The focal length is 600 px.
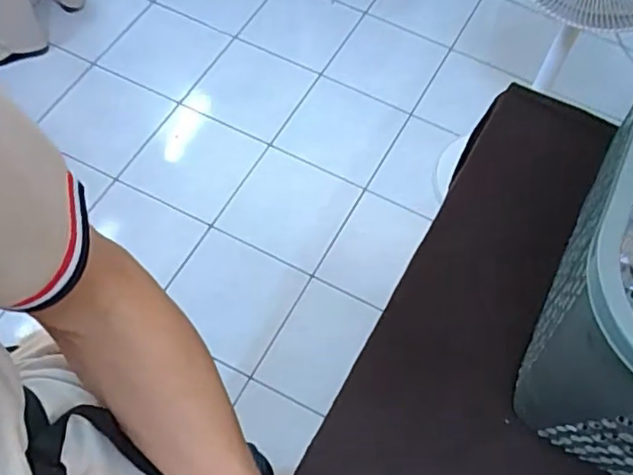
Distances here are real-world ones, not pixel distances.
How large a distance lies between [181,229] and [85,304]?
132.9 cm

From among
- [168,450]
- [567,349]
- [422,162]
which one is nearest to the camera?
[168,450]

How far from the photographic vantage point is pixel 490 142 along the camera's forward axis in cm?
85.9

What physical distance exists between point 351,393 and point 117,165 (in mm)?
1321

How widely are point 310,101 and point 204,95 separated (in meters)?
0.34

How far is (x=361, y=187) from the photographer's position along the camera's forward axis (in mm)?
1672

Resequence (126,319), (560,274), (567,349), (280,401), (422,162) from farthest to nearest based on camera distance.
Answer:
1. (422,162)
2. (280,401)
3. (560,274)
4. (567,349)
5. (126,319)

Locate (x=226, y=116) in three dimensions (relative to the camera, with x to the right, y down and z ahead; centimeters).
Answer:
(-27.4, -36.8, 189.2)

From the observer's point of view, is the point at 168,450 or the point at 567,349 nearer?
the point at 168,450

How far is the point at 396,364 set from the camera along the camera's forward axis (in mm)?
650

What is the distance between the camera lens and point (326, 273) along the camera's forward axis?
1569mm

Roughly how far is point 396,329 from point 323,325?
858 mm

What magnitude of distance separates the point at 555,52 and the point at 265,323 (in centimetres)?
91.1

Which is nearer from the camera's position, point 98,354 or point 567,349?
point 98,354

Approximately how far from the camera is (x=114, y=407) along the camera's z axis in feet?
1.28

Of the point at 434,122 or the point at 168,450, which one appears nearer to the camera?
the point at 168,450

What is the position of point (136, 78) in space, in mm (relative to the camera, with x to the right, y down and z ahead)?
(-553, -488, 1934)

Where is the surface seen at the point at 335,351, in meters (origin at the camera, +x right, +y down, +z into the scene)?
(0.048, 0.290, 1.489)

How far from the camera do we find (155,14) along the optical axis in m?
2.04

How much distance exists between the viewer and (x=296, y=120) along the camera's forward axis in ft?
6.31

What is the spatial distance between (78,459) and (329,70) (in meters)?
1.68

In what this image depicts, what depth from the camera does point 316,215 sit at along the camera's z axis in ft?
5.43

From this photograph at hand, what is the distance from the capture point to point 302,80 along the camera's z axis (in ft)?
6.27
